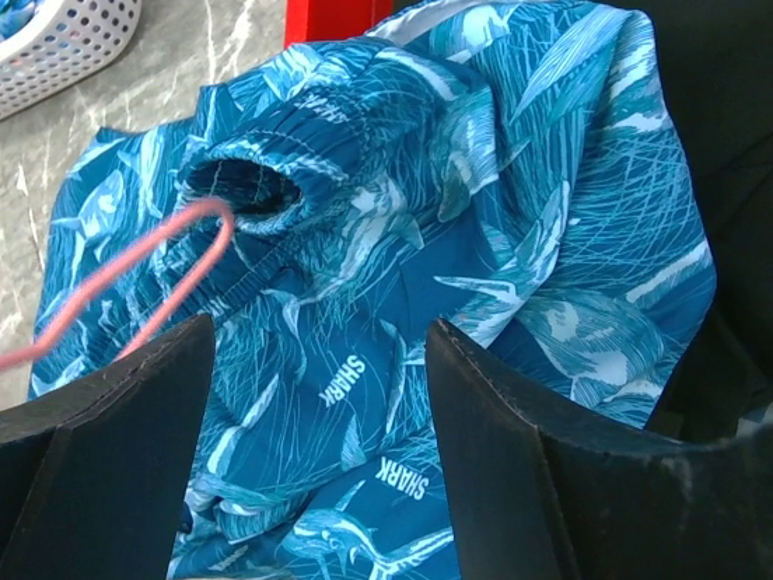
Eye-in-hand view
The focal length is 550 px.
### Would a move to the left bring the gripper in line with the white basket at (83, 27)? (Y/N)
Y

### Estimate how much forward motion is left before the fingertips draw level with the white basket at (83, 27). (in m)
Roughly 0.276 m

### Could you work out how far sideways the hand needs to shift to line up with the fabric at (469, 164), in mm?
Right 52 mm

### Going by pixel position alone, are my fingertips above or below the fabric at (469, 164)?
Below

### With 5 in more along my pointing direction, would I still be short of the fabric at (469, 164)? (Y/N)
N

